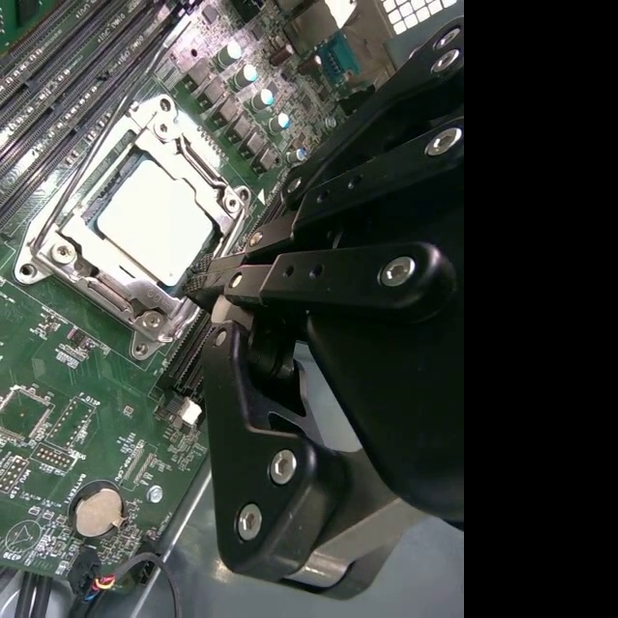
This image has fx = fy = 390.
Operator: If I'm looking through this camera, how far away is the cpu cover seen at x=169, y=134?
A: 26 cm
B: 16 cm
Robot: B
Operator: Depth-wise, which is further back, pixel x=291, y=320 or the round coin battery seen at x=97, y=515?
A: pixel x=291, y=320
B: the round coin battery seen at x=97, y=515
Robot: B
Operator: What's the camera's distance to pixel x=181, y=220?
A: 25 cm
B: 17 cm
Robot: B
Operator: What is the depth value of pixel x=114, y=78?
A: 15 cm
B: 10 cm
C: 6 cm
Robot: A
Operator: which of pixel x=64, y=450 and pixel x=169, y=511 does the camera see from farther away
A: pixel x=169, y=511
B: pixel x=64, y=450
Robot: A
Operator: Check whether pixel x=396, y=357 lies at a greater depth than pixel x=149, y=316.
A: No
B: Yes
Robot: A
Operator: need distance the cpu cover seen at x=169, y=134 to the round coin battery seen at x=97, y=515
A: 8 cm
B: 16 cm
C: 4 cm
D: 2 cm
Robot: B
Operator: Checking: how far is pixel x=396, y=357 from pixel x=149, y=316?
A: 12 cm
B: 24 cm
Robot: A
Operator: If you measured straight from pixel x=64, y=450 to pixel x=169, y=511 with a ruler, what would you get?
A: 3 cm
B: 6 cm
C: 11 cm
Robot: B
